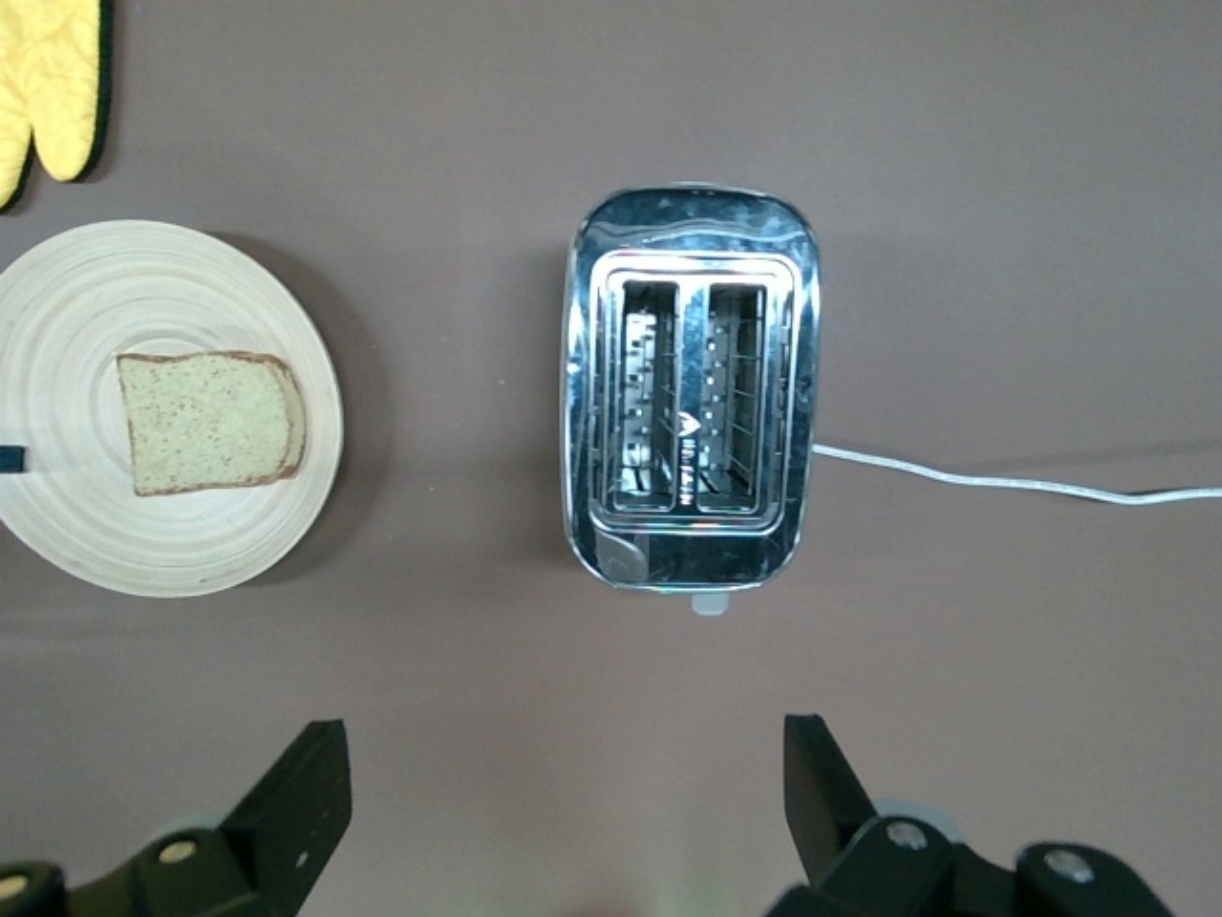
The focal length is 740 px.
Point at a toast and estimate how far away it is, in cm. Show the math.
Position in the image: (209, 423)
Edge pixels: (128, 426), (305, 410)
Size in pixels = √((305 - 128)² + (426 - 410)²) = 178 px
Real size ≈ 14.7 cm
Depth = focal length × real size / size in pixels = 740 × 14.7 / 178 = 61.1 cm
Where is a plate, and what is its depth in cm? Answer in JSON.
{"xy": [172, 545], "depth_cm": 61.7}
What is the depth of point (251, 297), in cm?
58.3
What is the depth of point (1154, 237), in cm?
61.4
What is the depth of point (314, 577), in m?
0.65
